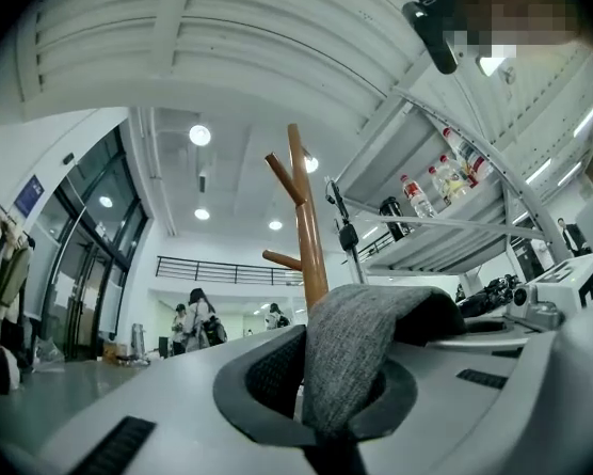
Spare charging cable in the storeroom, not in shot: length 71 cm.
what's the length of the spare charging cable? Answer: 71 cm
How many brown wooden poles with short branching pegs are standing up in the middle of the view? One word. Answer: One
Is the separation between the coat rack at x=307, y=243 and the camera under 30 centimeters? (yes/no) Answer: yes
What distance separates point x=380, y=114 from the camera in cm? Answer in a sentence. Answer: By my estimate, point x=380, y=114 is 125 centimeters from the camera.
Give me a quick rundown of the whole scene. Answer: It's a wide-angle view of a bright indoor space with a high white ceiling and round lights. A pale surface with a dark-rimmed opening and grey cloth fills the foreground, with a brown wooden pole behind it and a shelf of bottles to the right. A few people are in the background, and there are dark-framed glass doors on the left.
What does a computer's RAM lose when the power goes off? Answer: The data stored in it
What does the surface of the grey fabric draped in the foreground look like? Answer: It has a mottled, heathered grey weave.
